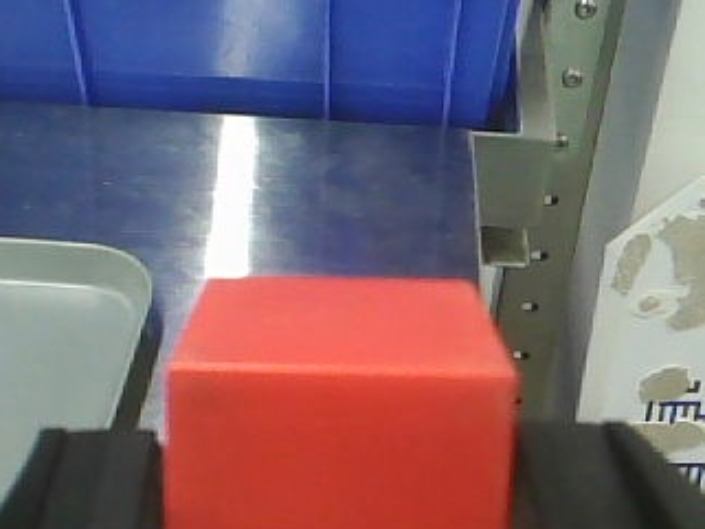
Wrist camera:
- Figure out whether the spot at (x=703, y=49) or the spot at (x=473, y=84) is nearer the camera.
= spot at (x=473, y=84)
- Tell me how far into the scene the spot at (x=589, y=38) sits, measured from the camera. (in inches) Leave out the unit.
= 26.5
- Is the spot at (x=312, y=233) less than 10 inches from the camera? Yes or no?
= No
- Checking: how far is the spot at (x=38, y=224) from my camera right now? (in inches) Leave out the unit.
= 19.2
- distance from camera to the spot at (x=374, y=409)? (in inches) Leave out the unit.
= 4.0
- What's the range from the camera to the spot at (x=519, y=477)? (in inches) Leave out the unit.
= 4.2
